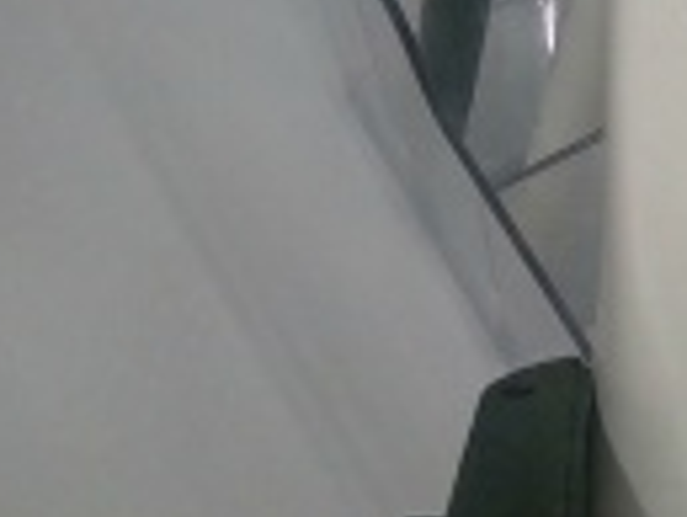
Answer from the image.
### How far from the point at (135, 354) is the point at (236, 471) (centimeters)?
Looks like 3.7 cm.

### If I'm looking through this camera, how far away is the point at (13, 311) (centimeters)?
Roughly 28.3 cm.

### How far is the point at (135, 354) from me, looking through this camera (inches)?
I'd say 10.8 in.

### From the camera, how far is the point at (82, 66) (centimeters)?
About 30.8 cm.

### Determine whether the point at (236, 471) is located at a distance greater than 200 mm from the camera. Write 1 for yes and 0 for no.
1

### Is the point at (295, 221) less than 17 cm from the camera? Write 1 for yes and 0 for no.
0

